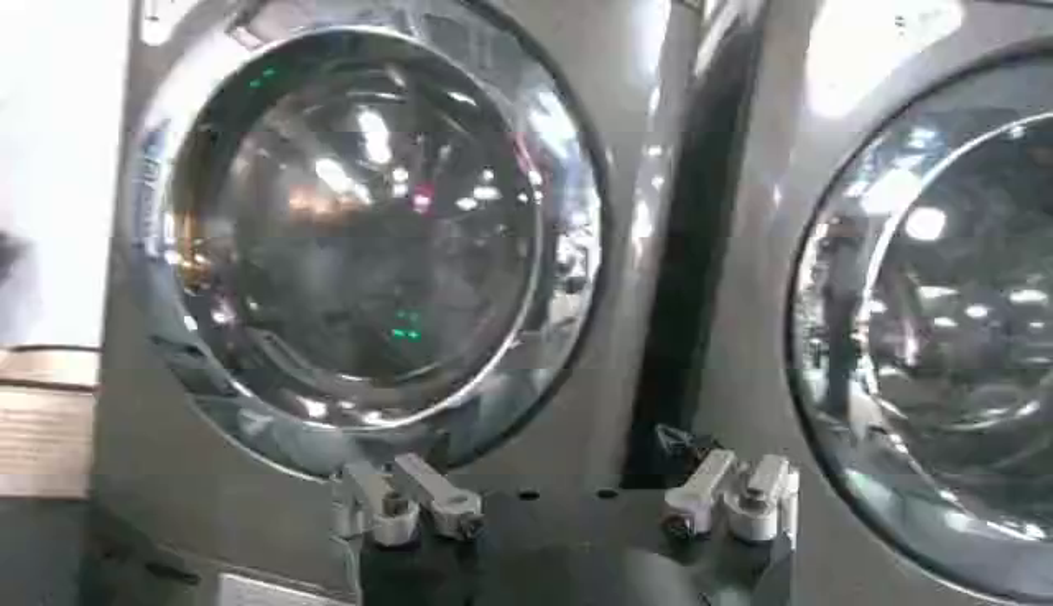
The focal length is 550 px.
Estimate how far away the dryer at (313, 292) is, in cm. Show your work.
Real size ≈ 68.0 cm
Opposite edges: (110, 274), (646, 323)
Size in the image = √((646 − 110)² + (323 − 274)²) = 538 px
Distance = focal length × real size ÷ size in the image = 550 × 68.0 ÷ 538 = 69.5 cm
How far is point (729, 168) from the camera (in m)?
0.617
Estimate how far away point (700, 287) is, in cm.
64.3
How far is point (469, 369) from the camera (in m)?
0.638
